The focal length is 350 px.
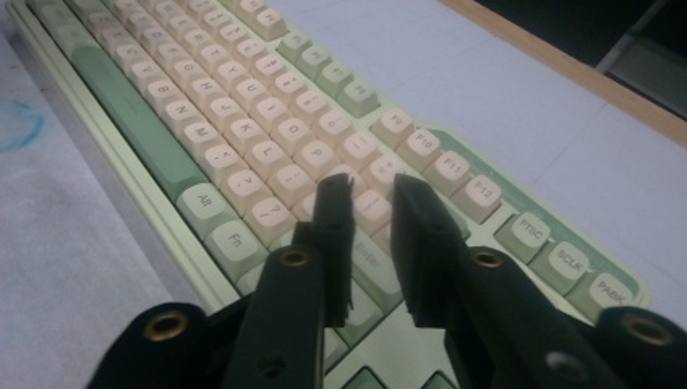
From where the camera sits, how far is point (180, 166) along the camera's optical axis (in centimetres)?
15.5

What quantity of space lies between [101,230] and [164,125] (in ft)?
0.187

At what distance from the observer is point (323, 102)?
0.186 metres

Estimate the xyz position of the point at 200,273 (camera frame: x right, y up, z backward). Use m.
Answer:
(-0.054, -0.031, -0.137)

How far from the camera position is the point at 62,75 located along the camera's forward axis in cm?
18.6

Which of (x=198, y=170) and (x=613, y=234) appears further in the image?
(x=613, y=234)

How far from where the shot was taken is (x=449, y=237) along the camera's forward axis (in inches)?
2.95

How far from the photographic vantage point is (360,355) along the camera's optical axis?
0.126m

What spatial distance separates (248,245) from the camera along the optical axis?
0.138 metres

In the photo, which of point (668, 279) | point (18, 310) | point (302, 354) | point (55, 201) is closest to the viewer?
point (302, 354)

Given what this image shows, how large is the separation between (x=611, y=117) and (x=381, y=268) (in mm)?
281

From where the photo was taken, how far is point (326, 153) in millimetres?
170

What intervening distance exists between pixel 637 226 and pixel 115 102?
314 millimetres

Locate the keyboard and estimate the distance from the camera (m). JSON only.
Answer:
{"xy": [201, 122], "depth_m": 0.172}

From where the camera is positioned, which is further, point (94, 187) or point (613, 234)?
point (613, 234)

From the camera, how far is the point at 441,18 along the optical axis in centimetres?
34.8

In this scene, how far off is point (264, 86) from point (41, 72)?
0.476ft

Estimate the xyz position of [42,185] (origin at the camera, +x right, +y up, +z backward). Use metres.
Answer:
(-0.144, 0.005, -0.168)
